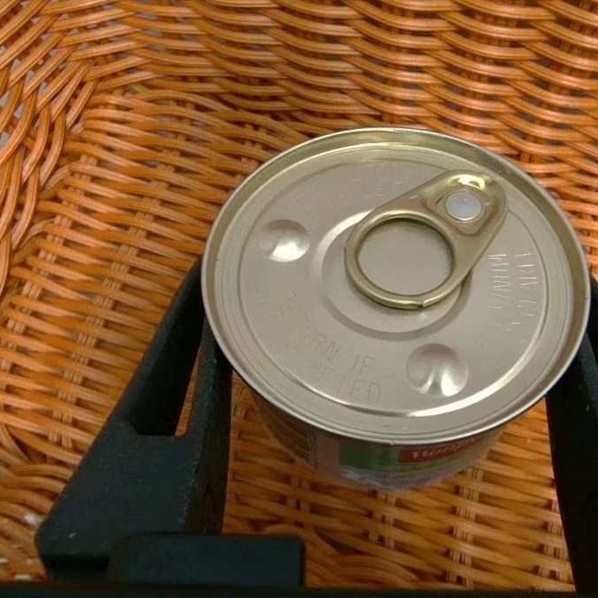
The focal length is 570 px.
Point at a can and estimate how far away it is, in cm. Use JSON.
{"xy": [398, 280], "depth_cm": 9.8}
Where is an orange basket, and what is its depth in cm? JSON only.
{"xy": [27, 113], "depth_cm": 16.6}
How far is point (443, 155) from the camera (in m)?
0.112
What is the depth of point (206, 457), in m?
0.084
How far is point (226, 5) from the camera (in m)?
0.158
